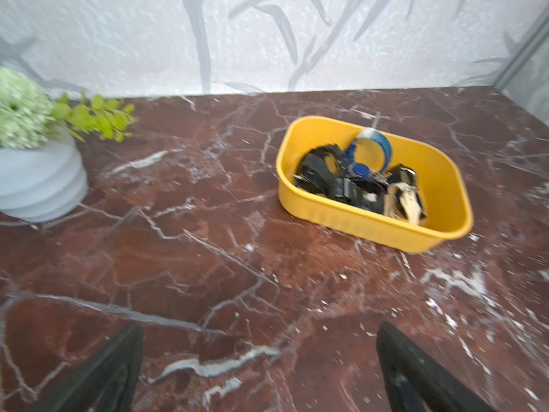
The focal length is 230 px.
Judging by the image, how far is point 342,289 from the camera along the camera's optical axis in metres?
0.29

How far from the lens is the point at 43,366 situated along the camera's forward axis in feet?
0.68

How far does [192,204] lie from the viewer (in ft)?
1.08

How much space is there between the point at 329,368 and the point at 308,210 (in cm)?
16.4

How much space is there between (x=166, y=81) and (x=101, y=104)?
0.30m

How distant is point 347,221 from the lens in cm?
29.8

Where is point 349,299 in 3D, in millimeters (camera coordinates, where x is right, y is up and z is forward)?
(88, -104, 280)

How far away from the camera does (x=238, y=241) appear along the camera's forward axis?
0.31m

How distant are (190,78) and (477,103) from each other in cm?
70.0

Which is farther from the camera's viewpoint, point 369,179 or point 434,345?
point 369,179

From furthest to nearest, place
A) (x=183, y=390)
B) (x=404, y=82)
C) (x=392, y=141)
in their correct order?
(x=404, y=82), (x=392, y=141), (x=183, y=390)

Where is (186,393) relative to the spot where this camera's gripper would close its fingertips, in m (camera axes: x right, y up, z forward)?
(-0.077, -0.114, 0.115)

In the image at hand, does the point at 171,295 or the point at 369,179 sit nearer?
the point at 171,295

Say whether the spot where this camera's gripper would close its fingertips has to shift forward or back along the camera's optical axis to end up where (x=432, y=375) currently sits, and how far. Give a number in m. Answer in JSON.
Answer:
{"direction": "back", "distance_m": 0.025}

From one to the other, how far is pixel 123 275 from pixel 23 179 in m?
0.14

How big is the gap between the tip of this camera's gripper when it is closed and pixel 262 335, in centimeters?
17.1

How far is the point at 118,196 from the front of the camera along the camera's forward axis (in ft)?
1.06

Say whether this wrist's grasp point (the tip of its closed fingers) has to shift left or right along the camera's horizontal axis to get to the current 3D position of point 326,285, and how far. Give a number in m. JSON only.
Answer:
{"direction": "right", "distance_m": 0.068}

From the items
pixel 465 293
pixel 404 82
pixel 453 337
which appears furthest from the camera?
pixel 404 82

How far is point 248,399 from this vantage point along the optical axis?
0.21 meters

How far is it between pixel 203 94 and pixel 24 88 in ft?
1.24

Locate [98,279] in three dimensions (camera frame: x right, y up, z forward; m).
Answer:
(-0.203, -0.080, 0.256)

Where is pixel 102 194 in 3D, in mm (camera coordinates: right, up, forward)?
(-250, 16, 321)

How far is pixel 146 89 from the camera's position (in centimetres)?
49.0

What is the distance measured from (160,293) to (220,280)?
67mm

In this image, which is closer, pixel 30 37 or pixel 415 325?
pixel 415 325

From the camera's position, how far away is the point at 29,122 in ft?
0.63
